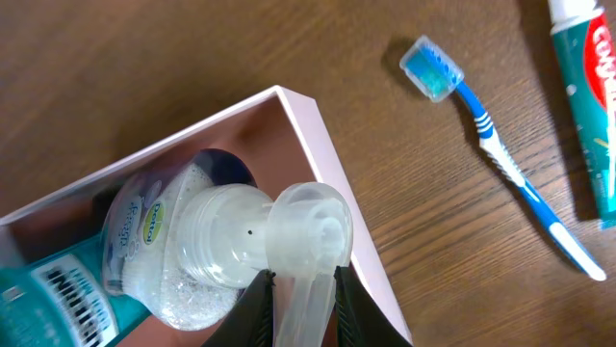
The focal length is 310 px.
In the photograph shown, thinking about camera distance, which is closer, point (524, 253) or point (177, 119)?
point (524, 253)

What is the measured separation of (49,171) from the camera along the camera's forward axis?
0.271 metres

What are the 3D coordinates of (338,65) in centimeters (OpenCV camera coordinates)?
(2.0, -7.4, 21.1)

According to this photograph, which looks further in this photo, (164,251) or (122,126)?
(122,126)

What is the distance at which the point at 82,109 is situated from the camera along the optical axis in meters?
0.254

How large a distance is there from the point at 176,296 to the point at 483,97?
0.208 m

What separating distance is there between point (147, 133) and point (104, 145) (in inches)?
1.69

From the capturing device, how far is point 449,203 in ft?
0.699

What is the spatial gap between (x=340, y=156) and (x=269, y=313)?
15.2 cm

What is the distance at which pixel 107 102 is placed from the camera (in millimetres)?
249

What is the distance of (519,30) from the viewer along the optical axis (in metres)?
0.188

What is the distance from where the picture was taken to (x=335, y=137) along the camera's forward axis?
8.62 inches

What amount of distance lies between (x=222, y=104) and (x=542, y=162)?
22.0 cm

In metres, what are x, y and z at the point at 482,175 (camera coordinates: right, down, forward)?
(0.115, 0.001, 0.206)

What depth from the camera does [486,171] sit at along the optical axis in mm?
205

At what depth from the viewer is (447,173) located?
21.0 cm

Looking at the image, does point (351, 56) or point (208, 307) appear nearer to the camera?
point (208, 307)
